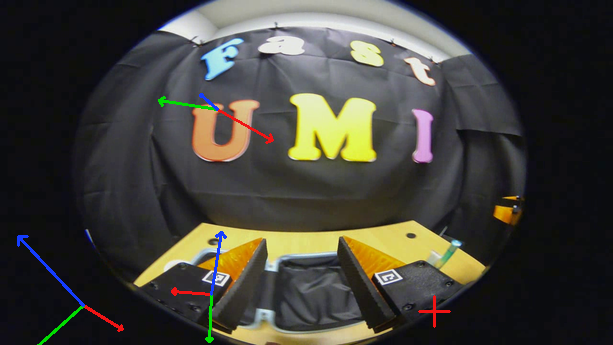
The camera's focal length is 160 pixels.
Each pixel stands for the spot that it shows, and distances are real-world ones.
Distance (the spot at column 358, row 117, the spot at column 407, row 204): 505 millimeters
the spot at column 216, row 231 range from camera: 510 millimeters
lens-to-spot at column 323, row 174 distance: 562 millimeters
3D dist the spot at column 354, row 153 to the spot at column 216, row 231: 662 millimeters
